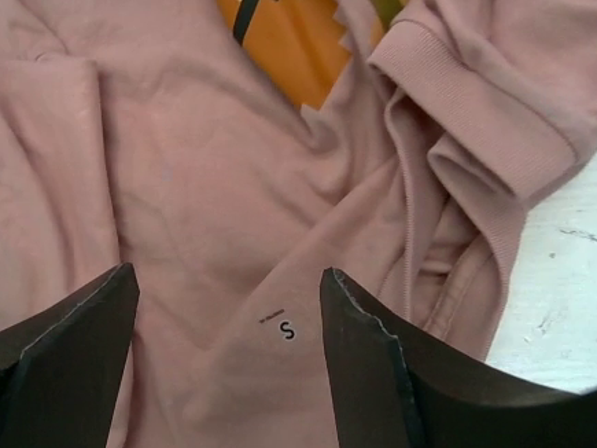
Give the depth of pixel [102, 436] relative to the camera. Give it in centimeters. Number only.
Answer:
11.5
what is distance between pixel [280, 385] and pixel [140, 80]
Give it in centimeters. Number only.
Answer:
15.5
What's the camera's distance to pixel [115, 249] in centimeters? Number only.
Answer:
23.1
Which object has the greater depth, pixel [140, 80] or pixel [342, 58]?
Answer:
pixel [140, 80]
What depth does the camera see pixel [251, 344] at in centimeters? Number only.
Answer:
22.8
